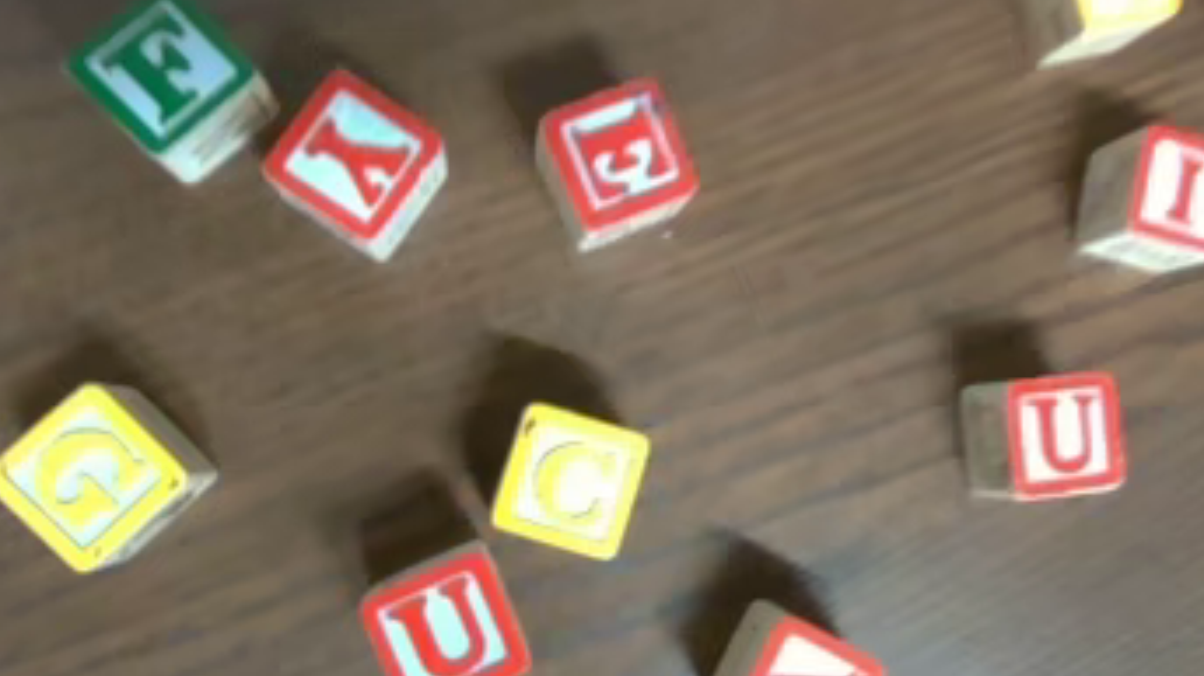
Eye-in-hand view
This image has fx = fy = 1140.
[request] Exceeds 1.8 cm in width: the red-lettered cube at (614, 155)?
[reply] yes
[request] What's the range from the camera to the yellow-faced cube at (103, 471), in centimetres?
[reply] 24.3 cm
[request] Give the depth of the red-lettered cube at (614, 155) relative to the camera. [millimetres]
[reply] 272 mm
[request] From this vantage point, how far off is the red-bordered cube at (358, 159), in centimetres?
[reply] 25.9 cm
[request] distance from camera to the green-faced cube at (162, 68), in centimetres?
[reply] 25.2 cm
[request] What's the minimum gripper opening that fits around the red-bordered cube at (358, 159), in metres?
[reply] 0.034 m
